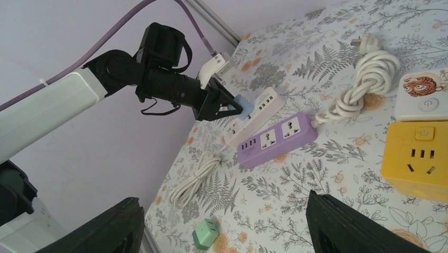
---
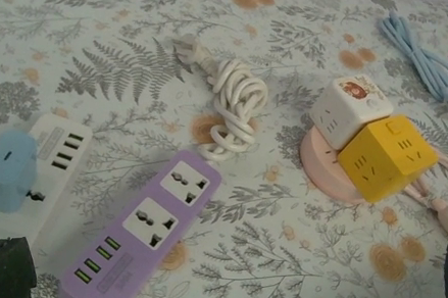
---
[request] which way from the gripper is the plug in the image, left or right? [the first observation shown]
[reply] Right.
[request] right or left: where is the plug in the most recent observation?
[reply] Left.
